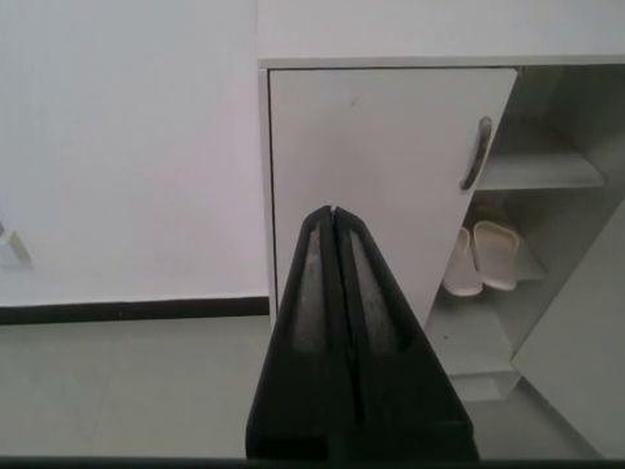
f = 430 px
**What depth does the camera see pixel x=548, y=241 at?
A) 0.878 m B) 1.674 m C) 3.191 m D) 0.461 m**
A

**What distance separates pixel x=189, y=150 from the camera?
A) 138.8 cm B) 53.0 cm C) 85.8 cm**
C

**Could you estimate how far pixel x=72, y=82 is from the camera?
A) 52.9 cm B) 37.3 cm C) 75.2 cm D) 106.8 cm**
C

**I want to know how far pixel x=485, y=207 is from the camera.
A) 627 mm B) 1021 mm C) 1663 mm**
B

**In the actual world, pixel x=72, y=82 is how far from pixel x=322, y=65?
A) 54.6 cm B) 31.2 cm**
A

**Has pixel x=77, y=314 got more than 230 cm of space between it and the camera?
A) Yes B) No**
B

